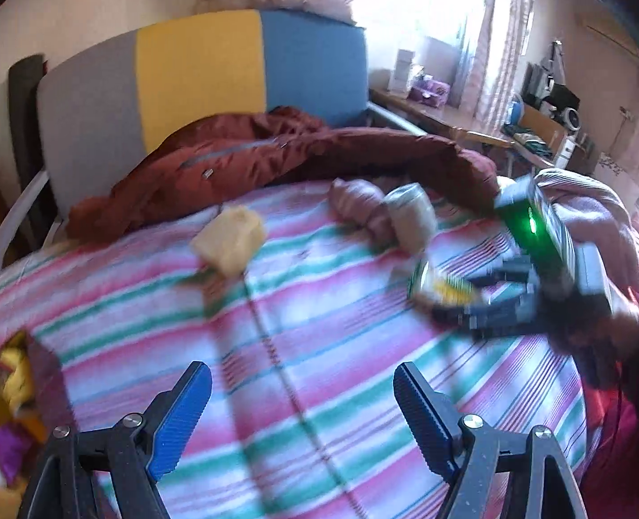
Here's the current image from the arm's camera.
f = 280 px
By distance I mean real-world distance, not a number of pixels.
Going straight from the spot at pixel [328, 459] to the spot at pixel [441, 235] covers 321 mm.
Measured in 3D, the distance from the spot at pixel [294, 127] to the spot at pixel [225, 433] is 486 mm.
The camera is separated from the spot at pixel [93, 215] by 245 mm.
